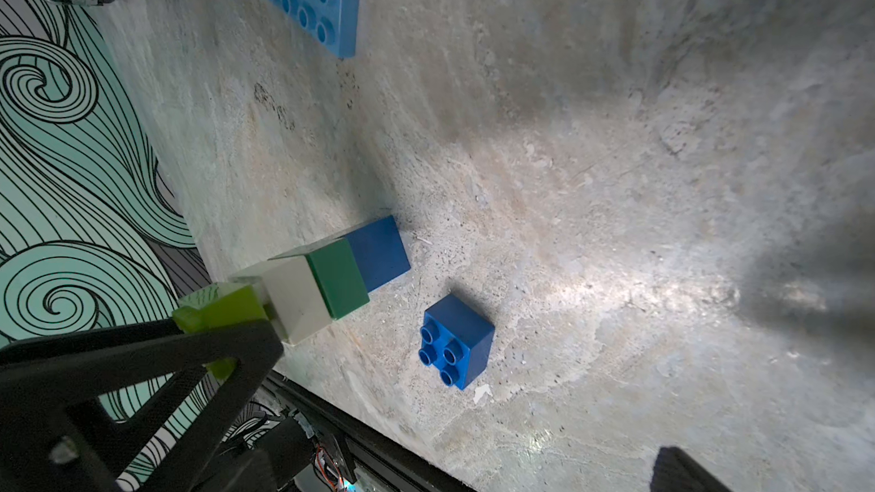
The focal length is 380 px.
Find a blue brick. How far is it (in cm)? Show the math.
Pixel: (455, 333)
Endpoints: (434, 367), (475, 312)
Apparent size = √((475 − 434)² + (367 − 312)²) = 69 px
Physical size ≈ 3.6 cm
Depth = focal length × physical size ÷ apparent size = 380 × 3.6 ÷ 69 = 19.8 cm
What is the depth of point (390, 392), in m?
0.30
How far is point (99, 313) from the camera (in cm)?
60.5
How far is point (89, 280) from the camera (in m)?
0.60
